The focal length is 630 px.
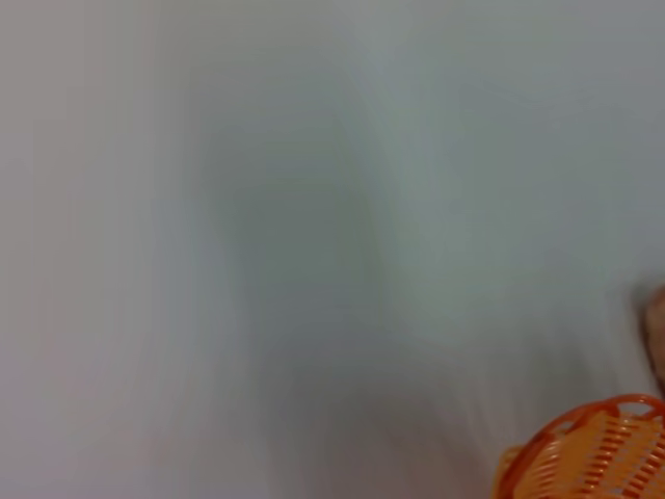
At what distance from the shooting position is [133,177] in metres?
0.24

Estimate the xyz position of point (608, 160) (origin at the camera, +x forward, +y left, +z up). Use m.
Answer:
(0.427, -0.189, 0.062)

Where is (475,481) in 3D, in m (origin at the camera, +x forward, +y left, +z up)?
(0.278, -0.065, -0.100)

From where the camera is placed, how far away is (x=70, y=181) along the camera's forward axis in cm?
22.6

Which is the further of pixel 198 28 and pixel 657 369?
pixel 657 369

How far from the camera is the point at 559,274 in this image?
14.15 inches

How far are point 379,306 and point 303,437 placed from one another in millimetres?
70

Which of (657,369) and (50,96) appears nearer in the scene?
(50,96)

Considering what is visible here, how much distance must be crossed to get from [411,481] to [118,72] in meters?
0.20

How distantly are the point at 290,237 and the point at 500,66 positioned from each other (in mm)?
208

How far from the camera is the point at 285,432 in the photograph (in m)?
0.24

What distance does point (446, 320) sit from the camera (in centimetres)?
30.1

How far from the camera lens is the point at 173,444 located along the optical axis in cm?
21.4

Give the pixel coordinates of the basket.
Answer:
(592,457)

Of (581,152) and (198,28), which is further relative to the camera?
(581,152)

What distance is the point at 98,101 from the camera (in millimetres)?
243

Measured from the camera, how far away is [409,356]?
282 mm

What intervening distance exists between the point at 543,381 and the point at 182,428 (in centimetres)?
19.1
